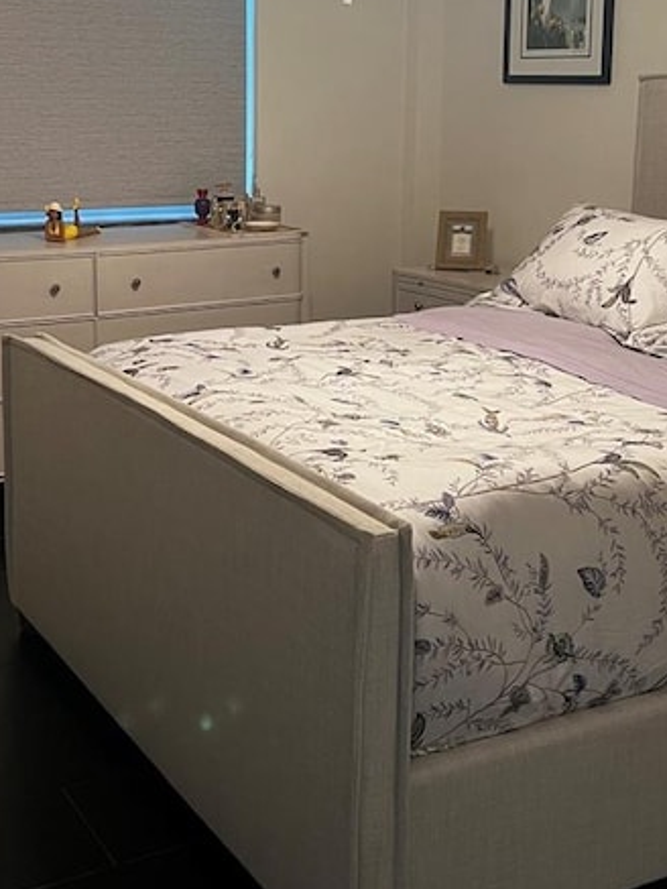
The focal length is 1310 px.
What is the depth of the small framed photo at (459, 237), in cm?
496.9
